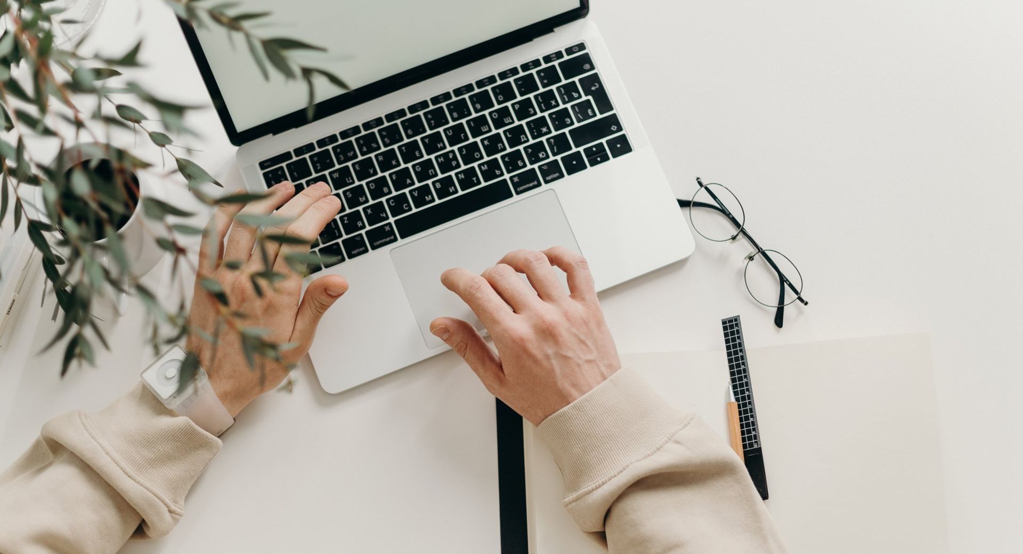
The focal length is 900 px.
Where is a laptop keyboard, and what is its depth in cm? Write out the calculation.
Pixel: (459, 151)
Edges: (268, 184), (609, 98)
Apparent span = √((609 - 268)² + (184 - 98)²) = 352 px
True span ≈ 27.7 cm
Depth = focal length · true span / apparent span = 900 · 27.7 / 352 = 70.8 cm
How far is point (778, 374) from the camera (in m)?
0.694
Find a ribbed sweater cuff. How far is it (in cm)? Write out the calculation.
Pixel: (609, 430)
Edges: (555, 459), (664, 401)
Apparent span = √((664 - 555)² + (459 - 401)²) = 123 px
True span ≈ 8.8 cm
Depth = focal length · true span / apparent span = 900 · 8.8 / 123 = 64.4 cm
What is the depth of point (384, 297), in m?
0.692
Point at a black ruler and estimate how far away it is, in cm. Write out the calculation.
Pixel: (744, 401)
Edges: (729, 318), (762, 498)
Apparent span = √((762 - 729)² + (498 - 318)²) = 183 px
True span ≈ 14.0 cm
Depth = focal length · true span / apparent span = 900 · 14.0 / 183 = 68.9 cm
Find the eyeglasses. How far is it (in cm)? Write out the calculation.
Pixel: (759, 262)
Edges: (697, 177), (804, 305)
Apparent span = √((804 - 697)² + (305 - 177)²) = 167 px
True span ≈ 13.6 cm
Depth = focal length · true span / apparent span = 900 · 13.6 / 167 = 73.3 cm
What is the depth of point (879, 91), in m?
0.763
